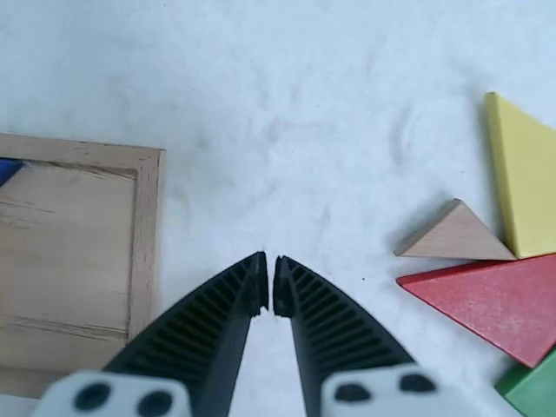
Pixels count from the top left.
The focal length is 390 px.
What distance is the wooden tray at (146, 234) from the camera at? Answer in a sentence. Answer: I'd estimate 17.3 cm.
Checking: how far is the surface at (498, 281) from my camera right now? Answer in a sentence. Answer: The camera is 15.9 cm from the surface at (498, 281).
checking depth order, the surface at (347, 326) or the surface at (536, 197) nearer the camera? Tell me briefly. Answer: Looks like the surface at (347, 326).
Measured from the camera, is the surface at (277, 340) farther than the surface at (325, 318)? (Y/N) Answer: Y
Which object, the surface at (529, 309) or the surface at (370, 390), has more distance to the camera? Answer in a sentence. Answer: The surface at (529, 309) is more distant.
